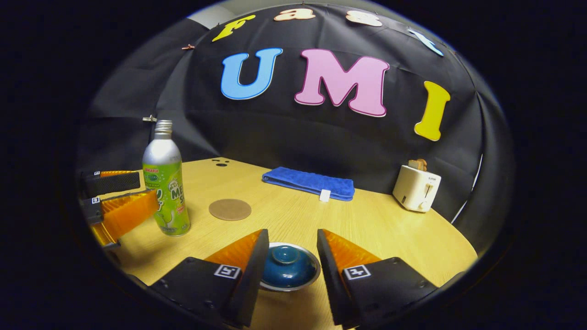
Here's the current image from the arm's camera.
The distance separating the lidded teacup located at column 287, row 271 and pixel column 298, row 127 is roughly fifty-two centimetres.
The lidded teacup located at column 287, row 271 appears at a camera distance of nine centimetres.
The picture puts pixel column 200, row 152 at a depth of seventy-one centimetres.
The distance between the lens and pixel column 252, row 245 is ten centimetres.
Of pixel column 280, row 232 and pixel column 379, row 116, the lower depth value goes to pixel column 280, row 232.
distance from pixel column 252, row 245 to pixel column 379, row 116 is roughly fifty-three centimetres
